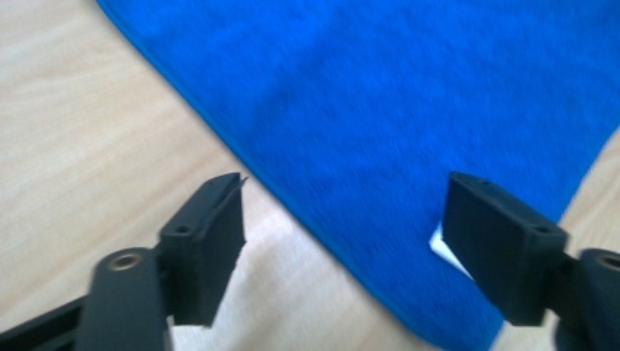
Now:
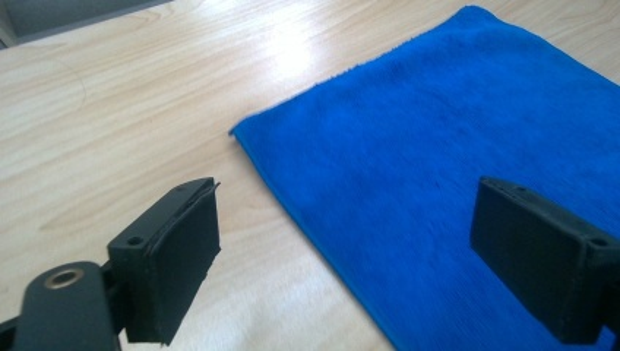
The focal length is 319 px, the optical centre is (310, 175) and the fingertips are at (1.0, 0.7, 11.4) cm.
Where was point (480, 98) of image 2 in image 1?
out of view
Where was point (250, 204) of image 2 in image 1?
[97, 48]
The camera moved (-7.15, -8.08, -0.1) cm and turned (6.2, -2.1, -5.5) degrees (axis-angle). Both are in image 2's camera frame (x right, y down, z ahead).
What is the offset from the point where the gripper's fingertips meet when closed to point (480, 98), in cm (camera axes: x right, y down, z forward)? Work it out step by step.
In image 1: out of view, so can't triangulate
Depth by eye ≈ 25.2 cm
Right of the camera ≈ 13.6 cm
Down from the camera ≈ -6.1 cm
From the fingertips = (right, down, depth) - fingertips = (13.6, -6.1, 25.2) - (1.0, 0.7, 11.4) = (12.6, -6.8, 13.8) cm
Between the fingers? no
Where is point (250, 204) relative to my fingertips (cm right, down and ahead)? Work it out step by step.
In image 1: (97, 48)
Lens distortion: small
Without the rotation = (97, 48) rotated by (-6.2, 2.1, 5.5) degrees = (132, 71)
Shift in y = 71 - 204 = -133 px
Pixels from centre = 71 - 175 = -104 px
Depth = (focal length · move down - pixels from centre · move ahead) / shift = (319 · (-8.08) - (-104) · (-0.1)) / (-133) = (-2577.52 - 10.4) / (-133) = -2587.92 / (-133) = 19.5 cm
Right of the camera = (x - centre x) · depth / focal length = (250 - 310) · 19.5 / 319 = -3.7 cm
Down from the camera = (y - centre y) · depth / focal length = (204 - 175) · 19.5 / 319 = 1.8 cm
From the fingertips = (right, down, depth) - fingertips = (-3.7, 1.8, 19.5) - (1.0, 0.7, 11.4) = (-4.7, 1.1, 8.1) cm
Between the fingers? no
